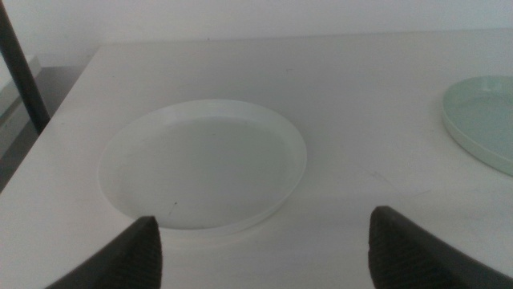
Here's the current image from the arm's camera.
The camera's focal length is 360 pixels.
**Should the gripper move right or left so that it ends up closer to the dark pole located at <13, 54>?**
Left.

**The dark pole located at <13, 54> is the destination. Which way should the mint green bowl located at <478, 99> be pushed: left or right?**
Left.

**Which direction on screen, down or up, brings the dark pole located at <13, 54> to the mint green bowl located at <478, 99>?**
Down.

**would the gripper's fingertips end up short of the dark pole located at <13, 54> after going 400mm forward? Return a boolean.**
False

**Hey, if I nudge the gripper 610mm forward, are the fingertips going to end up past the mint green bowl located at <478, 99>? Return a boolean.**
True

